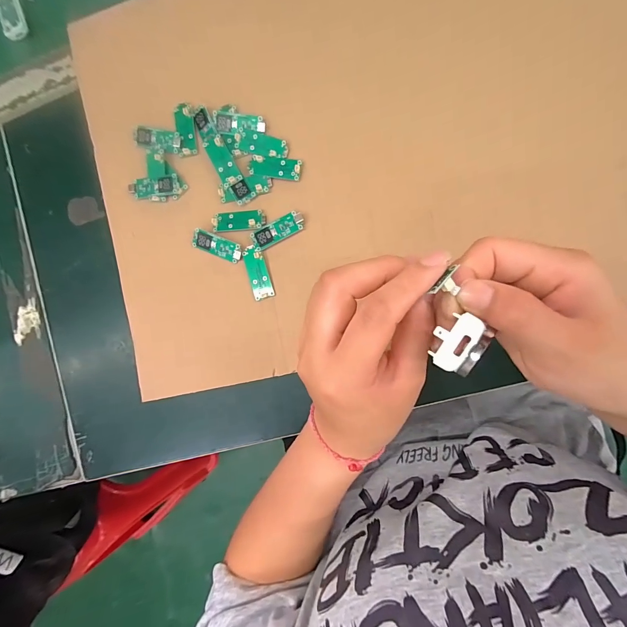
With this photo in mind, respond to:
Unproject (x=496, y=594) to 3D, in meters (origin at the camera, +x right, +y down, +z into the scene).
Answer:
(0.095, 0.146, 0.171)

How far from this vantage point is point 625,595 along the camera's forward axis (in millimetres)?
157

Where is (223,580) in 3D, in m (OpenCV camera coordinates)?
(-0.071, 0.210, 0.260)

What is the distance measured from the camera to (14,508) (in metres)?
0.52

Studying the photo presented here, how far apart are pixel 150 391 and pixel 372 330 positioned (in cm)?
27.9

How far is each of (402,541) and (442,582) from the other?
0.03m

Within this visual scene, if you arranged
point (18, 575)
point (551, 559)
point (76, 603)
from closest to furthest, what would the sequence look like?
point (551, 559)
point (18, 575)
point (76, 603)

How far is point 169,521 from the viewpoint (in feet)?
3.90

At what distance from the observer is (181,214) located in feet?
1.08

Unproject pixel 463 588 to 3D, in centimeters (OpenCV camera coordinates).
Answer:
(8.1, 14.7, 17.7)

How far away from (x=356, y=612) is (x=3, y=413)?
0.41 metres

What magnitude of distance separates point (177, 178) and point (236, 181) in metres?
0.06

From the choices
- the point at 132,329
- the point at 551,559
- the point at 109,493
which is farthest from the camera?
the point at 109,493

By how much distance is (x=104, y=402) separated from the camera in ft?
1.12

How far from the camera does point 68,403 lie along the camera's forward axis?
34.8cm

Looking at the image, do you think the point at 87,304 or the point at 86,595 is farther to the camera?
the point at 86,595

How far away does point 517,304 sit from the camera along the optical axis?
13.9 centimetres

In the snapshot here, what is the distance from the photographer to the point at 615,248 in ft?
1.07

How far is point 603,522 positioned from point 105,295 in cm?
42.4

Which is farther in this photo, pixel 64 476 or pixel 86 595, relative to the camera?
pixel 86 595

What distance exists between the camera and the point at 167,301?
0.34 m

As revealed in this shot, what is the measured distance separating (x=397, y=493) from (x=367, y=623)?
104 mm

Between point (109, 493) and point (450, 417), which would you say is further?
point (109, 493)
